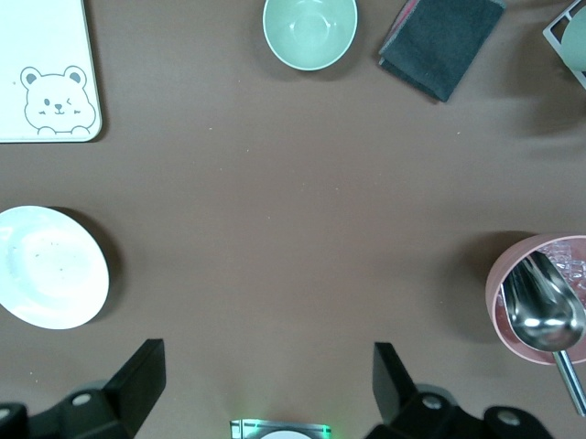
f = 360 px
Of the point at (188,336) and the point at (530,33), which sits deeper in the scene? Answer: The point at (188,336) lies farther out.
How far is the point at (281,191) located from the point at (530,33)? Answer: Best guess: 41.0 centimetres.
What distance is there between the point at (188,336) and the point at (360,355)? Answer: 31.4 centimetres
What is the depth value of the point at (281,191)? Answer: Estimated at 56.2 centimetres.
Distance from the point at (482,393) to the point at (497,378)? Answer: About 4.1 centimetres, straight-line.
Depth-wise, the point at (543,208) or the point at (497,378): which comes first? Answer: It's the point at (543,208).
Is the point at (482,393) less than 96 centimetres away from where the picture was taken? Reply YES or NO. Answer: YES
